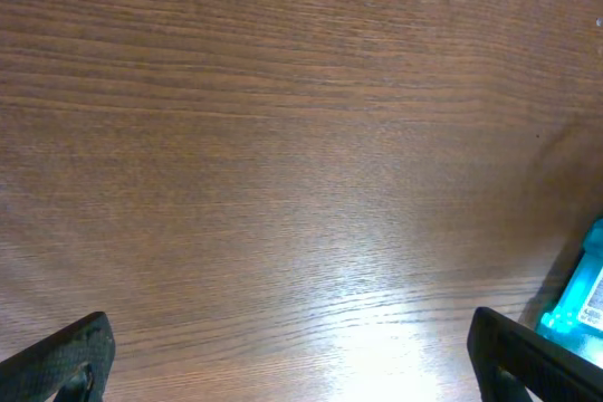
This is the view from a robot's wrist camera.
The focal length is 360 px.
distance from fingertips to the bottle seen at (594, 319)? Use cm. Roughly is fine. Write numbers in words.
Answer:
Thirty-six centimetres
